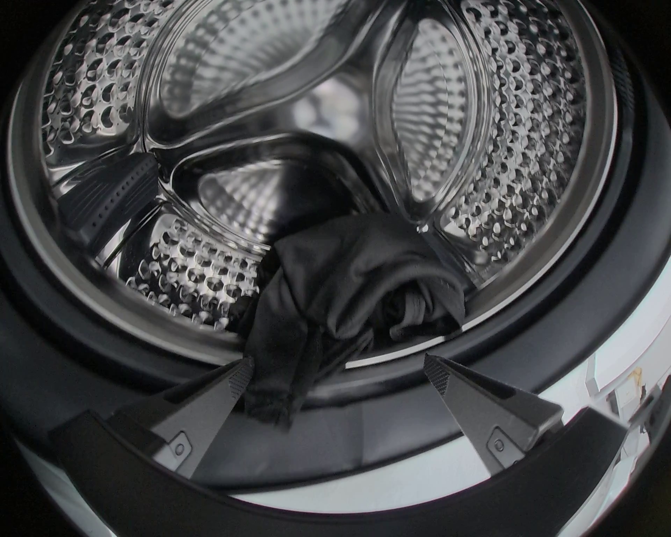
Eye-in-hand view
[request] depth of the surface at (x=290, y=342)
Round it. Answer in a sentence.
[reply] The distance from the camera to the surface at (x=290, y=342) is 5 in.
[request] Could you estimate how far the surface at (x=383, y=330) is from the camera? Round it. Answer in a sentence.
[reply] The camera is separated from the surface at (x=383, y=330) by 6 in.
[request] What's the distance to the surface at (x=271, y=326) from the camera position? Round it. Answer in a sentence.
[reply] The z-distance from the camera to the surface at (x=271, y=326) is 5 in.
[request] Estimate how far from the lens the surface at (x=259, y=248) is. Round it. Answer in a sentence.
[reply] From the look of it, the surface at (x=259, y=248) is 12 in from the camera.
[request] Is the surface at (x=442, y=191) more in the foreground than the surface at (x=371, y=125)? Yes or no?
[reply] No.
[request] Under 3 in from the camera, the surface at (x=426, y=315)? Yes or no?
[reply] No.
